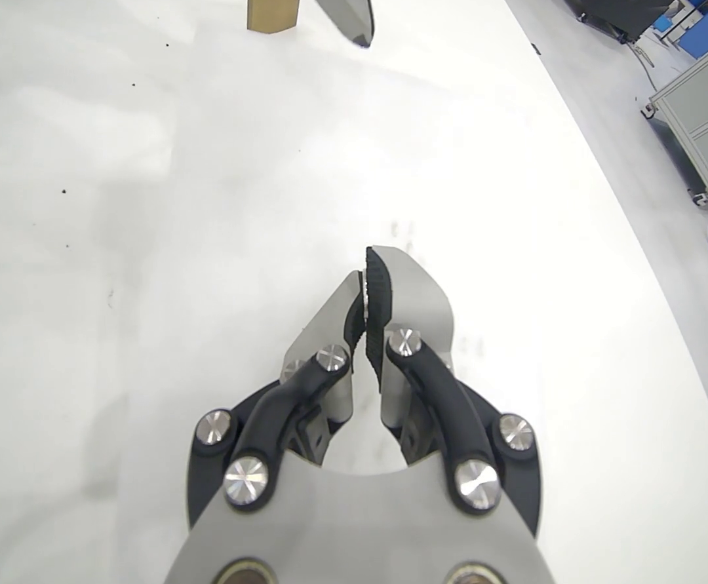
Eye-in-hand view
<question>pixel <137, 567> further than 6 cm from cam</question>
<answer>Yes</answer>
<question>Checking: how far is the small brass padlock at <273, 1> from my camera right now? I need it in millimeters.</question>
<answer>About 210 mm</answer>
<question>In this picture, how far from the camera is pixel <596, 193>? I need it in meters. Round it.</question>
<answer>About 0.30 m</answer>
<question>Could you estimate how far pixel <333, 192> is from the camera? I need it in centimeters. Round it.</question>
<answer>About 20 cm</answer>
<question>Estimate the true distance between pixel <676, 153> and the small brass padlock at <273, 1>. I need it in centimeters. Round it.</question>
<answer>About 332 cm</answer>
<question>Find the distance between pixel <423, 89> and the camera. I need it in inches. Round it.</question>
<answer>About 10 in</answer>
